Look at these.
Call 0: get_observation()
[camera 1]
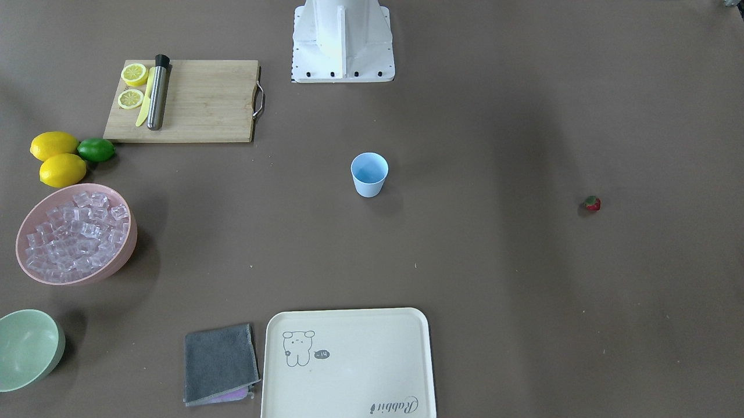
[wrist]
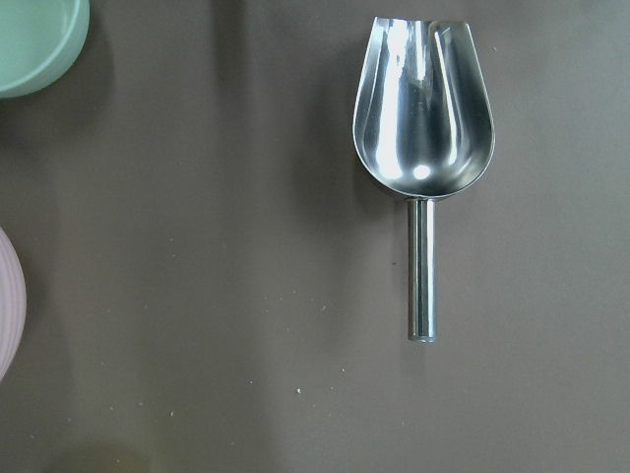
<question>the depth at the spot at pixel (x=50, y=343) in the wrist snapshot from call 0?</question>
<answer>~0.341m.</answer>
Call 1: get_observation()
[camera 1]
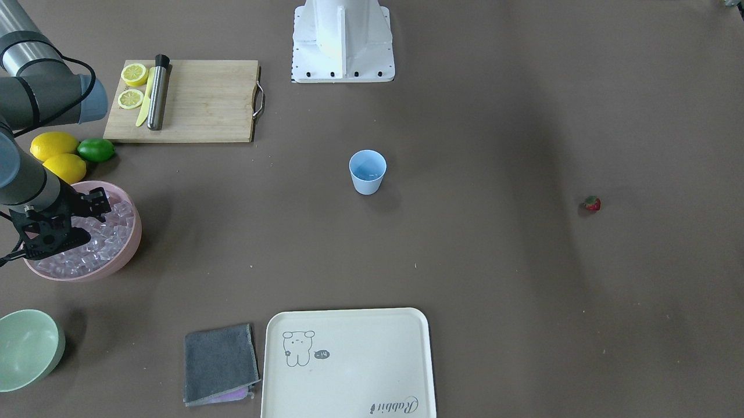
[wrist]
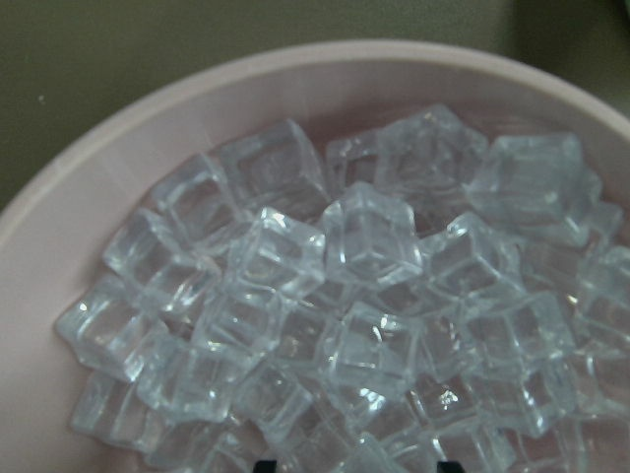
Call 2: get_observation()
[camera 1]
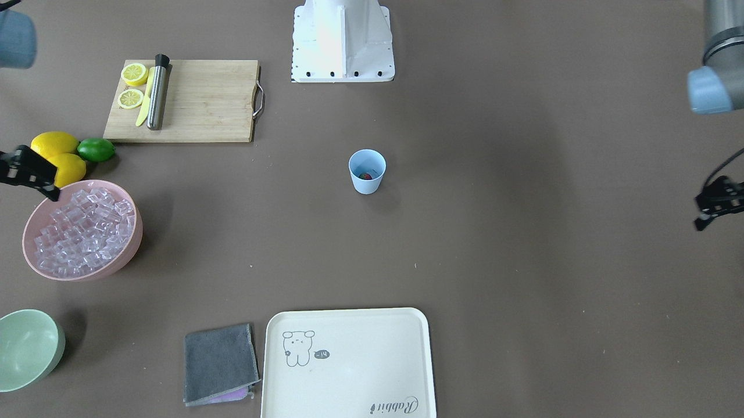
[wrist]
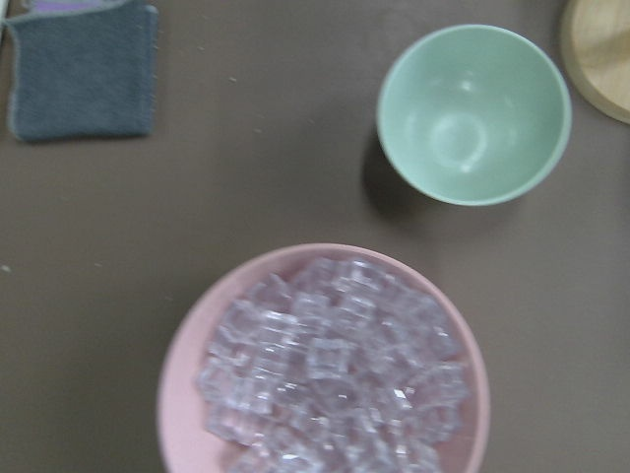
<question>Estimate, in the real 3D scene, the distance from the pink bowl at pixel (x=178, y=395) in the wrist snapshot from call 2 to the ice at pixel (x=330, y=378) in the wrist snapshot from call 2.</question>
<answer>~0.103m.</answer>
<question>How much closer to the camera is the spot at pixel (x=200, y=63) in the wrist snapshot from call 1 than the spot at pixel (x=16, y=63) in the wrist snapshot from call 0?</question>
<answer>0.161m.</answer>
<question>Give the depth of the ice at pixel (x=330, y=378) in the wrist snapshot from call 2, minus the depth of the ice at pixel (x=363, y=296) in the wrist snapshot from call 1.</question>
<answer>0.176m.</answer>
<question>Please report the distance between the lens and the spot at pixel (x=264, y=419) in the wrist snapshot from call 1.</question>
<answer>~0.147m.</answer>
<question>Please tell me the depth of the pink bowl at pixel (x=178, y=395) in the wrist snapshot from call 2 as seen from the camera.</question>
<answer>~0.296m.</answer>
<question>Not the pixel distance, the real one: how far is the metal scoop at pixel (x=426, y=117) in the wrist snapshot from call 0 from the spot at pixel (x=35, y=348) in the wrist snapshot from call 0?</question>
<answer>~0.336m.</answer>
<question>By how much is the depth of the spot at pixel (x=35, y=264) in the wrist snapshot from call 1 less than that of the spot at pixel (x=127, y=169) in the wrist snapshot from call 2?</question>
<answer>0.258m.</answer>
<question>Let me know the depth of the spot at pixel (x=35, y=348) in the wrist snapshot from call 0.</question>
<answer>~0.341m.</answer>
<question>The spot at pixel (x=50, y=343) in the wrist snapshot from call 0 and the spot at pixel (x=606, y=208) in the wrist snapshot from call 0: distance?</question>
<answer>~0.437m.</answer>
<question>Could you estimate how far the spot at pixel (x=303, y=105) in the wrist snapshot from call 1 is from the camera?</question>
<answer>~0.143m.</answer>
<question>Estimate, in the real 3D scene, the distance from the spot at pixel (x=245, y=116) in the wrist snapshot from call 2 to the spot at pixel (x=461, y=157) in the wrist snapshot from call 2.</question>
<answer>~0.187m.</answer>
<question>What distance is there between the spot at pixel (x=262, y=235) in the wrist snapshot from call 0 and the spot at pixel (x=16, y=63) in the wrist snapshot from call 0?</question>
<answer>~0.224m.</answer>
